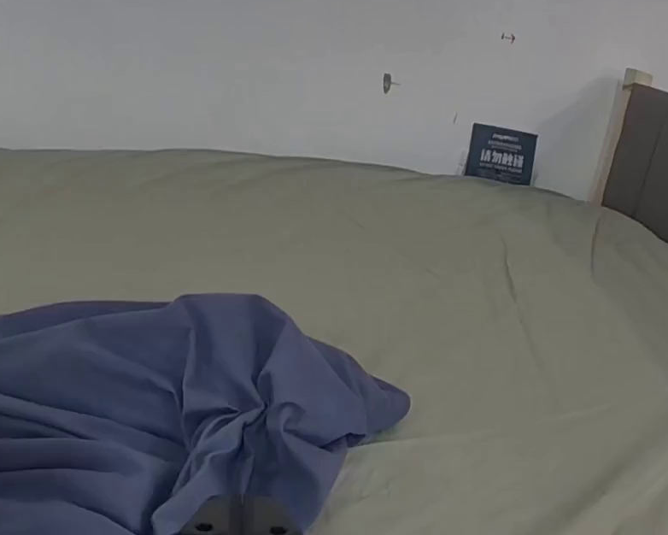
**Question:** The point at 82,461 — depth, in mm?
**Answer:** ~246 millimetres

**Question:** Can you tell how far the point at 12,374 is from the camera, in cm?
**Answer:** ~28.2 centimetres

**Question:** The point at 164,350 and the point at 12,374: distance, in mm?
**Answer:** ~113 millimetres

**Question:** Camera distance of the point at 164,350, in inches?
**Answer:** ~12.7 inches

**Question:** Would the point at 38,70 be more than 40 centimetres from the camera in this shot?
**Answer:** yes

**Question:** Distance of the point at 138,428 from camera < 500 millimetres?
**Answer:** yes

